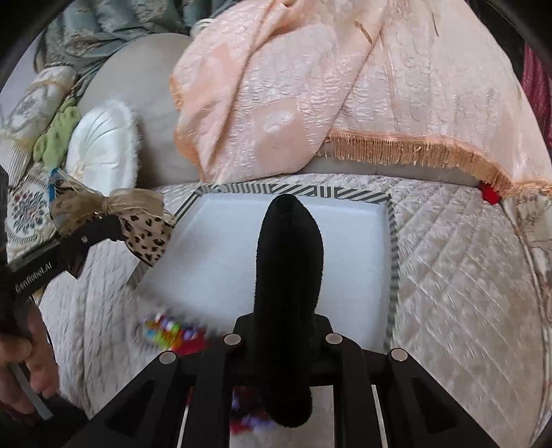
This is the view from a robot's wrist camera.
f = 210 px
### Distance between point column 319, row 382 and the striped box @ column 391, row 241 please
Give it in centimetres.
Roughly 20.7cm in a straight line.

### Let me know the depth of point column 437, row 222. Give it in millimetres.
Estimated at 257mm.

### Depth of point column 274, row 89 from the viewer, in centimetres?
It's roughly 29.9cm from the lens.

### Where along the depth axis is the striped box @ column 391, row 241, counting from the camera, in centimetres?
It's about 22.7cm away.

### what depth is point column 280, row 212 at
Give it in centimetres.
Estimated at 10.1cm.

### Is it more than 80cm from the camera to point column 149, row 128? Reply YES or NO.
NO

